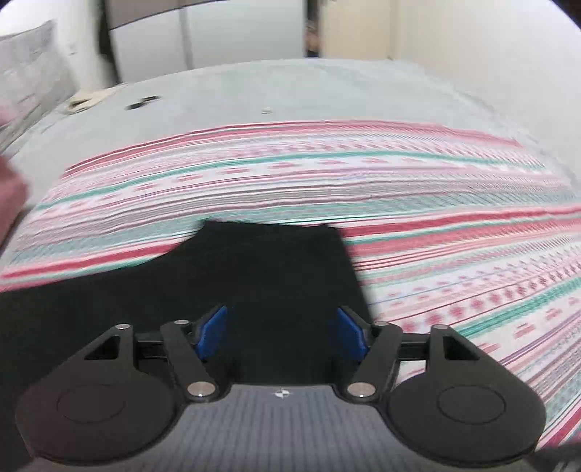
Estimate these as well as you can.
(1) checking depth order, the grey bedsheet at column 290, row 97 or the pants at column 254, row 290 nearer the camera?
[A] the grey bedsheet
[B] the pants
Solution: [B] the pants
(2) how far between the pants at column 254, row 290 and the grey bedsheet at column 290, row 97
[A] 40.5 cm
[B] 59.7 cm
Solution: [B] 59.7 cm
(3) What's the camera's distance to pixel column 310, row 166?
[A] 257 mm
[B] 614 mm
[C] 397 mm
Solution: [C] 397 mm
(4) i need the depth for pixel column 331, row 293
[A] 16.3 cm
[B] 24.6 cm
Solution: [B] 24.6 cm
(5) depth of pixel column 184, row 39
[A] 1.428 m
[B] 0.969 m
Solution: [A] 1.428 m
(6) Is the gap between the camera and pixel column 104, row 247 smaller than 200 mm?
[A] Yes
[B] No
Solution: [B] No
